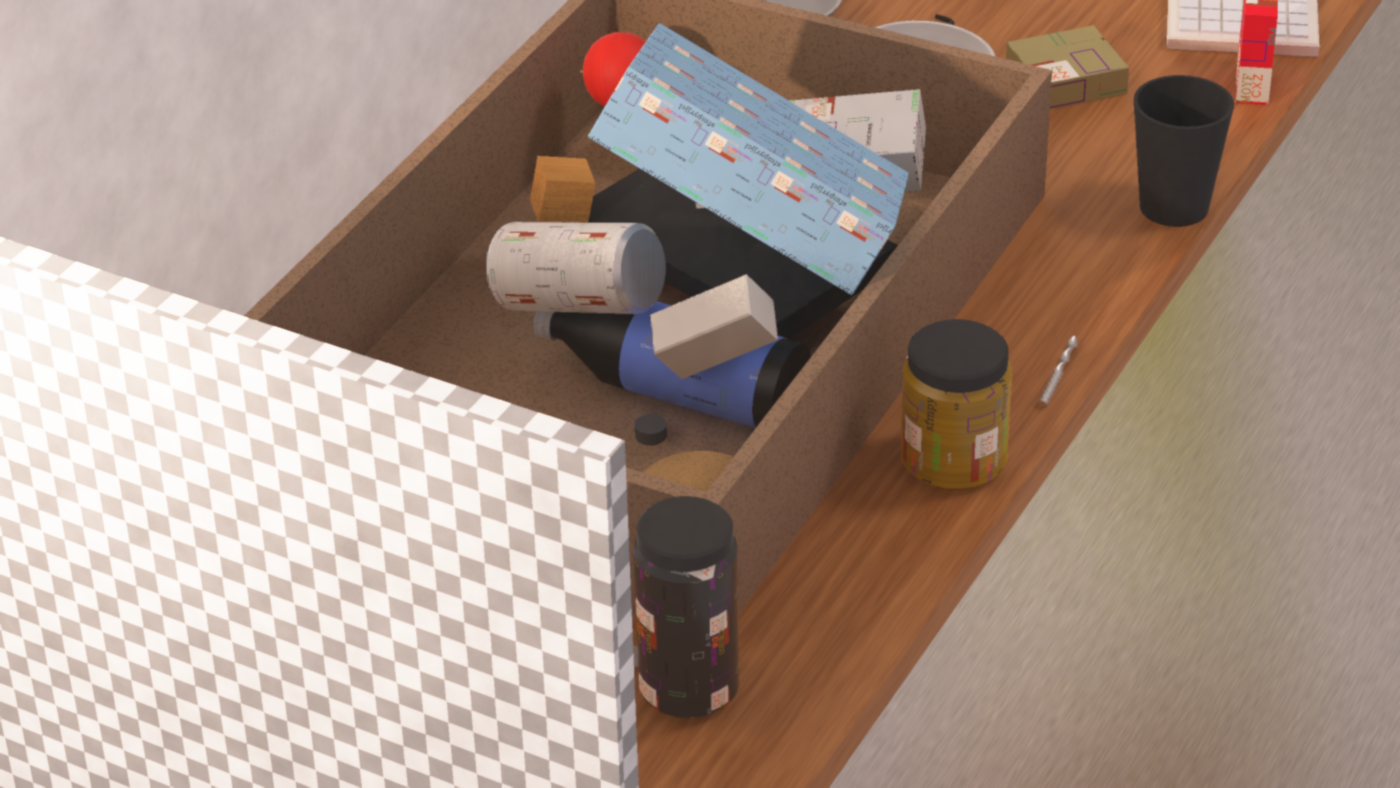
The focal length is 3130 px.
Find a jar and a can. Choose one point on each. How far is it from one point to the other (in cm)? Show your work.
Jar: pixel (686, 607), depth: about 200.9 cm
Can: pixel (576, 267), depth: about 227.7 cm
Offset in the image plane: about 24.3 cm
Depth offset = 227.7 - 200.9 = 26.8 cm
Distance = sqrt(offset in the image plane^2 + depth offset^2) = sqrt(24.3^2 + 26.8^2) = 36.2 cm
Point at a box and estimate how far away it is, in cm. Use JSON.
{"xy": [1074, 65], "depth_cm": 266.0}
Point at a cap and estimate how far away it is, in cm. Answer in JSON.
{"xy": [650, 429], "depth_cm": 229.8}
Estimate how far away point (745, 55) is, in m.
2.60
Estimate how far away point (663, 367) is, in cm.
229.7
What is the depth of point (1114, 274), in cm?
246.7
